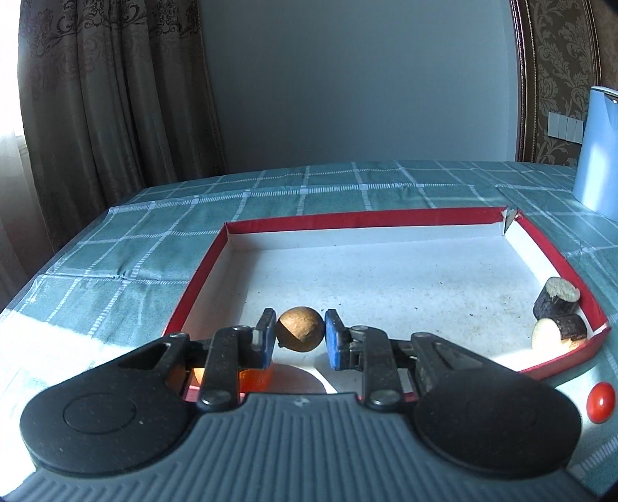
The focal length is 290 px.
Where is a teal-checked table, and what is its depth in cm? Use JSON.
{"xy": [128, 251], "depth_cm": 33.1}
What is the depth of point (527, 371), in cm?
10.9
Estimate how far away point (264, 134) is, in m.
1.14
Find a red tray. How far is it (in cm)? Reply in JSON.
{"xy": [350, 220], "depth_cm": 28.0}
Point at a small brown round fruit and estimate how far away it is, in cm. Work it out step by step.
Location: (299, 329)
Endpoints: (300, 306), (300, 352)
Size in the image = 352 − 306 = 46 px
Physical size ≈ 2.2 cm
Depth = focal length × physical size / size in the image = 290 × 2.2 / 46 = 13.9 cm
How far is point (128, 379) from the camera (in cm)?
6.0
